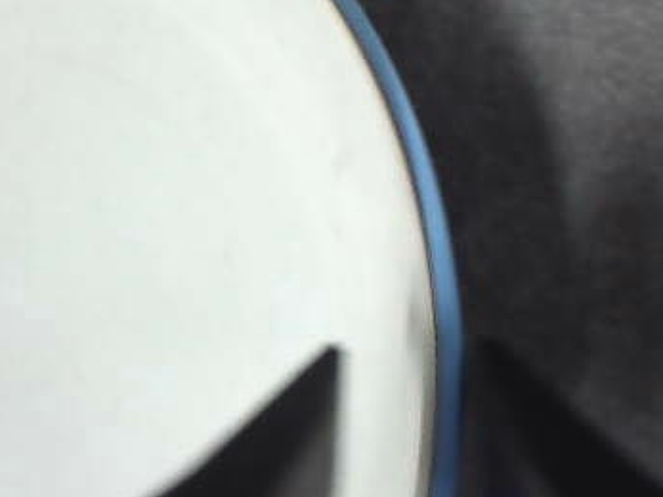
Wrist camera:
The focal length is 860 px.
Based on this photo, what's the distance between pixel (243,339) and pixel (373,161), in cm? 4.1 cm.
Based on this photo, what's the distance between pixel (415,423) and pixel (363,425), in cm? 1.2 cm.
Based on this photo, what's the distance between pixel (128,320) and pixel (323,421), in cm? 6.9 cm.
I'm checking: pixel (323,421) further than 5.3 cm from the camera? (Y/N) Y.
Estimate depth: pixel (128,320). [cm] 16.3 cm.
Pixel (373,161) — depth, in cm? 12.9 cm.
